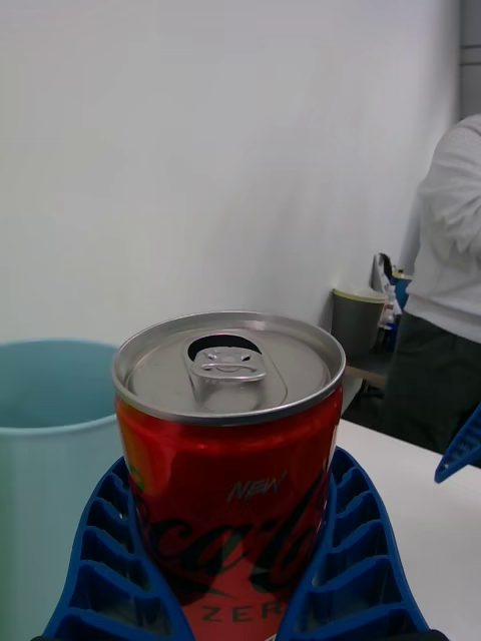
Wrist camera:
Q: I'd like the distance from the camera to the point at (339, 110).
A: 1119 millimetres from the camera.
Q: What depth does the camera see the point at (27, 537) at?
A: Maybe 259 millimetres.
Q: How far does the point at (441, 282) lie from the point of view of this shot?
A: About 914 millimetres from the camera.
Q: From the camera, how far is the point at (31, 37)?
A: Around 373 millimetres.
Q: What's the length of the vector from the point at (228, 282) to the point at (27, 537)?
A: 621 millimetres or so.
